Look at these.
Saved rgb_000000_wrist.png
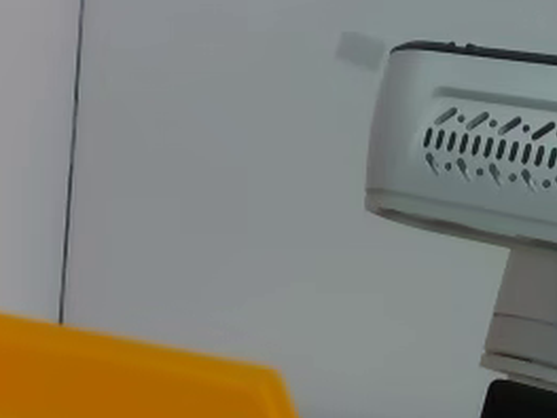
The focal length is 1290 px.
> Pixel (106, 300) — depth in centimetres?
about 91.5 cm
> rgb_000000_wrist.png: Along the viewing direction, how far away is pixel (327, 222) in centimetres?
about 87.9 cm
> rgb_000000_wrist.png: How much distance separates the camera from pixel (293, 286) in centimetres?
about 88.7 cm
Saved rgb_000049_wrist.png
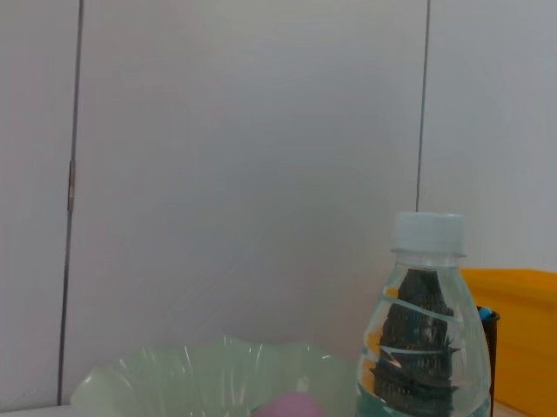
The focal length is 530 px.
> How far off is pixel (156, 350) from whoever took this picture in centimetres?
about 43.6 cm
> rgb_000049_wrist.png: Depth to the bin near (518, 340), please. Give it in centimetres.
about 49.3 cm
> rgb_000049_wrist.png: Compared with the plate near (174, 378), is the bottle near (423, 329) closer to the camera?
yes
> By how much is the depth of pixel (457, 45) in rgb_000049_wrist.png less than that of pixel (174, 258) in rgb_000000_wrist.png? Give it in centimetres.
21.8 cm
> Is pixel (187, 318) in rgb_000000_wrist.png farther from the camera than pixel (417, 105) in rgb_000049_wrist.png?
yes
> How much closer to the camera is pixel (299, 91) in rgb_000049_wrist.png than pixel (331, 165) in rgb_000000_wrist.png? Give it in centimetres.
30.3 cm
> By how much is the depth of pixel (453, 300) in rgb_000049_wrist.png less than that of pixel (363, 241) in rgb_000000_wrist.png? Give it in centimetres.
63.9 cm
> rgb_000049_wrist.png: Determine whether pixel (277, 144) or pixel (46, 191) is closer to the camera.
pixel (46, 191)
